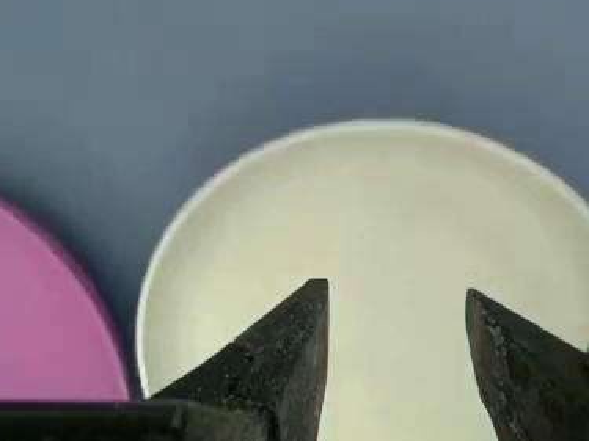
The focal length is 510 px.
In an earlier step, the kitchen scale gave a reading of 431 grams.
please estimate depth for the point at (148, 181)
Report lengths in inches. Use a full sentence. In this image, the depth of the point at (148, 181) is roughly 8.9 inches.
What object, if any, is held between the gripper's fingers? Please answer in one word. Nothing
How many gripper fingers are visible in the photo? Two fingers
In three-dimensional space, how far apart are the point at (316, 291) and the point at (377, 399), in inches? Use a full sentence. The vector from the point at (316, 291) to the point at (377, 399) has a length of 6.0 inches.
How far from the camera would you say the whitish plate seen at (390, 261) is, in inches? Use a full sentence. From where the picture was taken, the whitish plate seen at (390, 261) is about 8.3 inches away.
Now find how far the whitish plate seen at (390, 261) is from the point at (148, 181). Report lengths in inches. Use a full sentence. The 3D distance between the point at (148, 181) and the whitish plate seen at (390, 261) comes to 4.3 inches.
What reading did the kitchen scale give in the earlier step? The kitchen scale gave a reading of 431 grams.
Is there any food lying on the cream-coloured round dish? No, there is no food visible on the dish.
